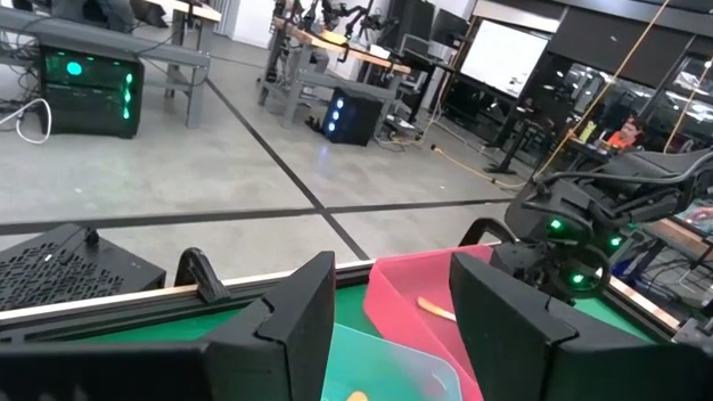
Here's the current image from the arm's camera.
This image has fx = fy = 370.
Measure how far the spot at (131, 245) and the spot at (273, 155) are from each other. I need it in cm. A rough figure will do. Just the number.

133

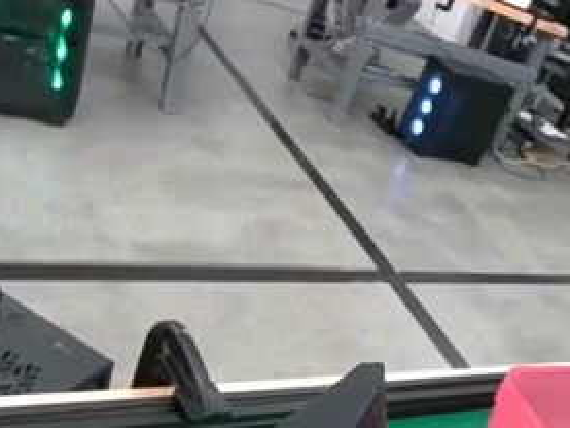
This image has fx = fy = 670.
Measure how far the spot at (517, 85) and the spot at (501, 252) are from each other. I need it in cm. A rough figure will do. Just the number.

117

